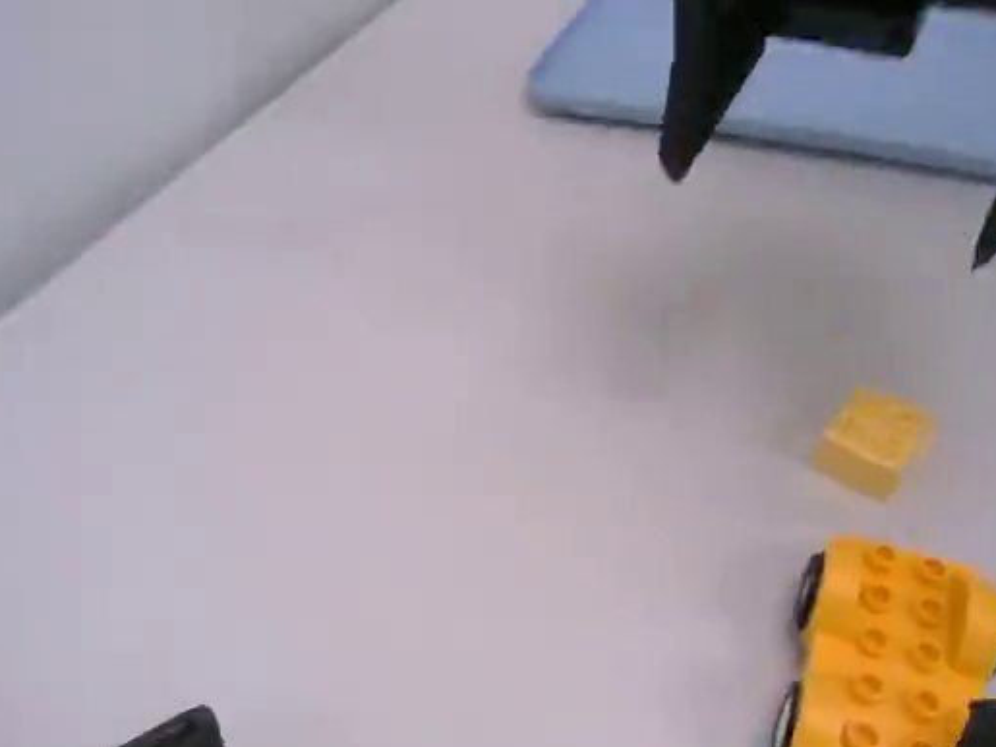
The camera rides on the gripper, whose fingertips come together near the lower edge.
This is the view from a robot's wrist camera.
Query: Distance, please: fingertips to the yellow block.
[A] 42.9 cm
[B] 22.6 cm
Result: B
